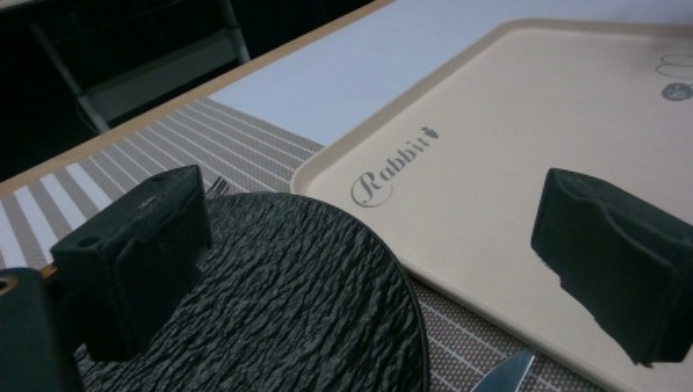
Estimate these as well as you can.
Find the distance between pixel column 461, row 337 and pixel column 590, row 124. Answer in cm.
20.1 centimetres
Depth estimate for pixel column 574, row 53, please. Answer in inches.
14.0 inches
